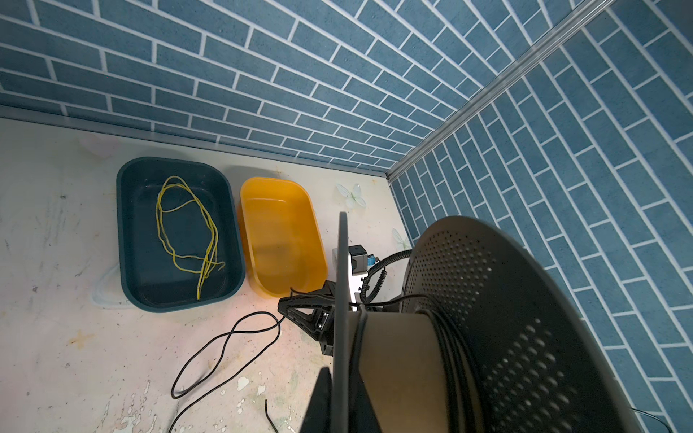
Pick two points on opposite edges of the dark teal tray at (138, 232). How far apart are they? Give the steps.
True size ≈ 24.4 cm
Opposite edges: (170, 158), (187, 308)
Size in the image = sqrt((187 - 170)^2 + (308 - 158)^2) = 151 px
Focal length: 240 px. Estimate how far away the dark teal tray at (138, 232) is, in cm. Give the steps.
Depth = focal length * true size / size in the image = 240 * 24.4 / 151 = 38.8 cm
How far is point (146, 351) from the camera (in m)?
0.364
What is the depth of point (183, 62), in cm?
41.1
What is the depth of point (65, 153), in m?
0.397
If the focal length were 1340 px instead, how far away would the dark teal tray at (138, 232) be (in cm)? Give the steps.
Depth = focal length * true size / size in the image = 1340 * 24.4 / 151 = 216.5 cm
